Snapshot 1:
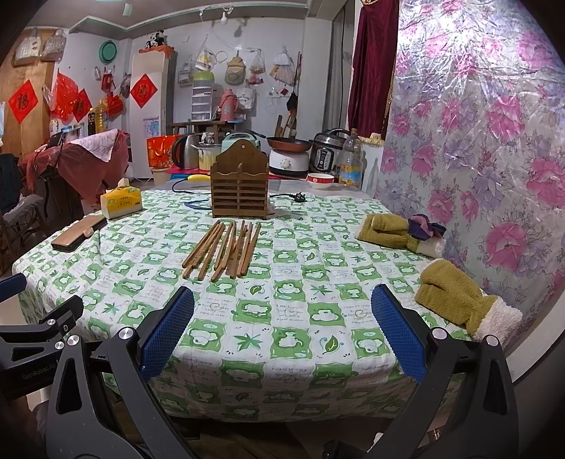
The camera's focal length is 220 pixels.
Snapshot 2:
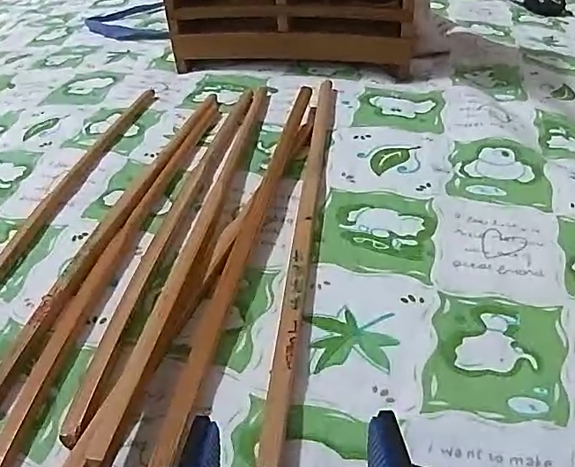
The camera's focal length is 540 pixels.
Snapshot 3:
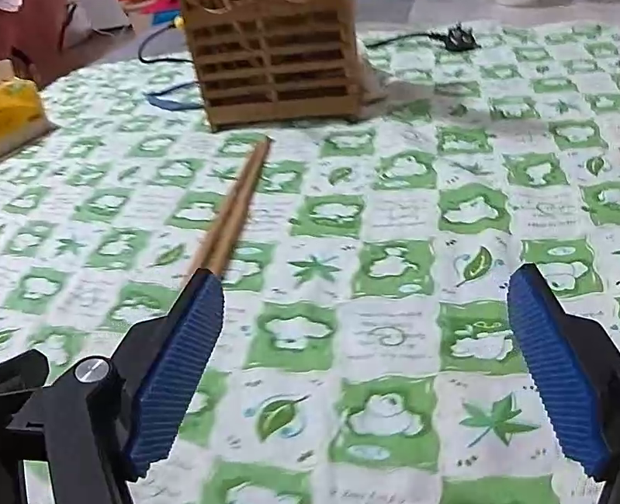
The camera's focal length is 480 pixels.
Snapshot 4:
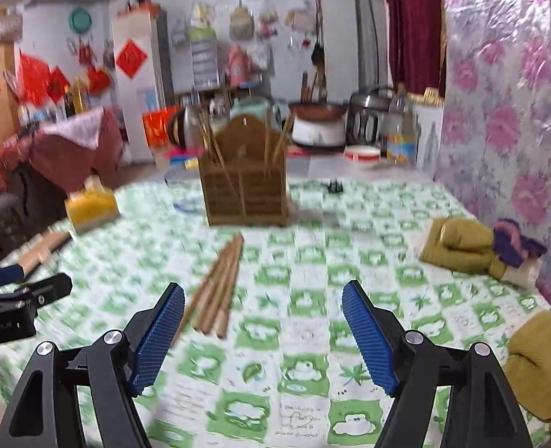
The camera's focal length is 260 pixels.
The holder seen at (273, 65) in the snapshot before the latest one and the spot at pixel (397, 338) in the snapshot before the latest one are 27 centimetres apart.
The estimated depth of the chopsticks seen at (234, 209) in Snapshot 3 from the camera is 33 centimetres.
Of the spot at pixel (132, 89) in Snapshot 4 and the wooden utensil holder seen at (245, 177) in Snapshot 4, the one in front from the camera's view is the wooden utensil holder seen at (245, 177) in Snapshot 4.
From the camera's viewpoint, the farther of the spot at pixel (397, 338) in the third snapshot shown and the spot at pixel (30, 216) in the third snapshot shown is the spot at pixel (30, 216) in the third snapshot shown.
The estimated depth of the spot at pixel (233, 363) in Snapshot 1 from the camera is 18 centimetres.
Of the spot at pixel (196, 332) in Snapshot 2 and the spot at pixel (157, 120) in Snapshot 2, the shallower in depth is the spot at pixel (196, 332) in Snapshot 2.
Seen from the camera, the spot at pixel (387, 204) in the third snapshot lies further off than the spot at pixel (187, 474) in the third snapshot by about 12 centimetres.
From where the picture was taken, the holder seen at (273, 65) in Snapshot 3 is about 39 centimetres away.
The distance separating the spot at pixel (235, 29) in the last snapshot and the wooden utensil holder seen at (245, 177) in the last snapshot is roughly 241 centimetres.
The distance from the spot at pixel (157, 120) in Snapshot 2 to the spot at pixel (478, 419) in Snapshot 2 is 21 centimetres.
